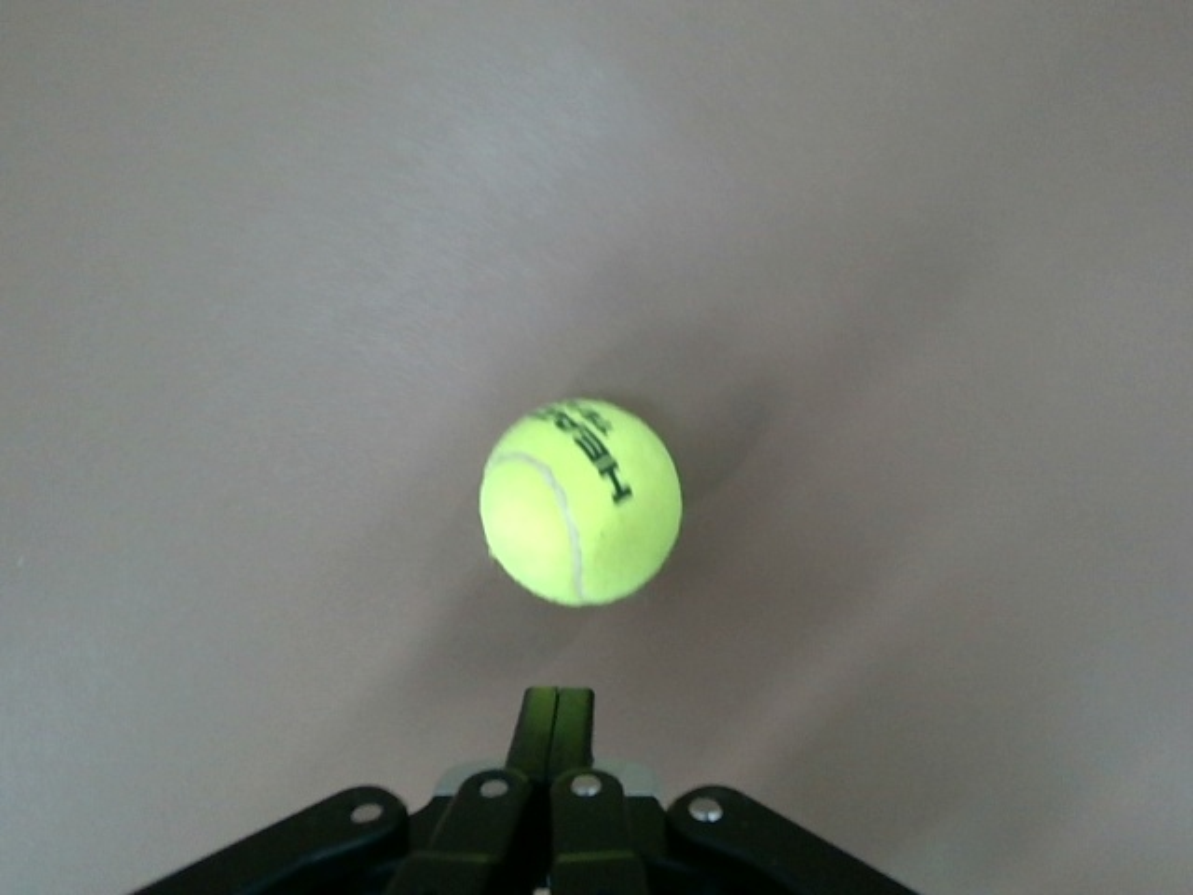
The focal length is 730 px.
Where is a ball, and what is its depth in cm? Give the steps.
Position in the image: (582, 498)
Endpoints: (581, 399), (581, 605)
Apparent size = 605 - 399 = 206 px
True size ~ 6.4 cm
Distance = focal length * true size / apparent size = 730 * 6.4 / 206 = 22.7 cm
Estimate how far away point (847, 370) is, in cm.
26.5
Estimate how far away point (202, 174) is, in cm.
23.9
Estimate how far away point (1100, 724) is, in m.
0.298
